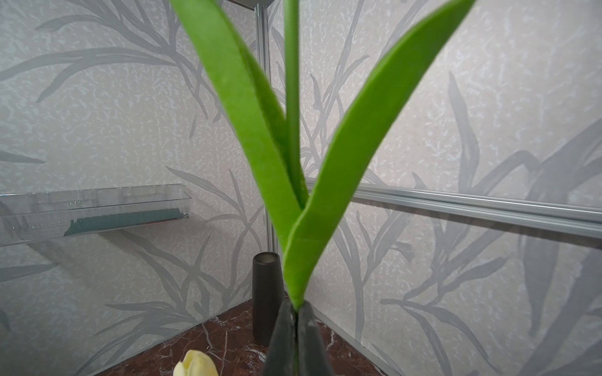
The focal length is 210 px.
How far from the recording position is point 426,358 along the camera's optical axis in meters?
0.444

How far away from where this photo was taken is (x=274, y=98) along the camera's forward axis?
0.073 metres

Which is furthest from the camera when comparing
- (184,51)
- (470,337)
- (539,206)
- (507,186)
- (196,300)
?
(196,300)

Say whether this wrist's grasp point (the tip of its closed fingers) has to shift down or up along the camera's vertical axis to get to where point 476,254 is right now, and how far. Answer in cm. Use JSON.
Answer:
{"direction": "down", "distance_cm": 5.4}

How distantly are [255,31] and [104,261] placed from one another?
809 mm

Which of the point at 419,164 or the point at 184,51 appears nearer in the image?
the point at 419,164

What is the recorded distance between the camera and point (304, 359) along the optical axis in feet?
0.201

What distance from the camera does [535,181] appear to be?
0.302m

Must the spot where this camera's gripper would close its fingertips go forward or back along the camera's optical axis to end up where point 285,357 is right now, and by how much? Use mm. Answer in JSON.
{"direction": "back", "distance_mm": 32}

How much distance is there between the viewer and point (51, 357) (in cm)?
51.1

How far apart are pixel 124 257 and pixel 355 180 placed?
2.392 ft

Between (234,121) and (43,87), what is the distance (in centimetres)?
68.7

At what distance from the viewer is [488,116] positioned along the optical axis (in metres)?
0.332

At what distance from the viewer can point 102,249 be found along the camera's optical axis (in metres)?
0.552

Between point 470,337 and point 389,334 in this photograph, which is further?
point 389,334

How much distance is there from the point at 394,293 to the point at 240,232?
53.0 centimetres

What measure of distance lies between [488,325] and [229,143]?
2.498 ft

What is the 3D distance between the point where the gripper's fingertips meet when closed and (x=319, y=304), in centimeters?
68.0

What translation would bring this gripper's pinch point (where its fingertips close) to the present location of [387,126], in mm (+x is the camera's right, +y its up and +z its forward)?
(29, 68, -31)

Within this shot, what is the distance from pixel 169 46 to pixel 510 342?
3.165 feet

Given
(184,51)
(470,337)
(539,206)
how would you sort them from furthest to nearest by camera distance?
(184,51)
(470,337)
(539,206)

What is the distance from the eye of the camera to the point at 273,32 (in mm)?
715

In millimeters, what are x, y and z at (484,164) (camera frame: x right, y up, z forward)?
(310, 38, 342)

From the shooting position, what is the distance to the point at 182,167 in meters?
0.648

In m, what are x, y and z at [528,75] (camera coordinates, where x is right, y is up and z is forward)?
(0.329, 0.149, 0.295)

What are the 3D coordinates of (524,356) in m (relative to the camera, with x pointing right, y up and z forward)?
(0.362, -0.243, 0.329)

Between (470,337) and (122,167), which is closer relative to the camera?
(470,337)
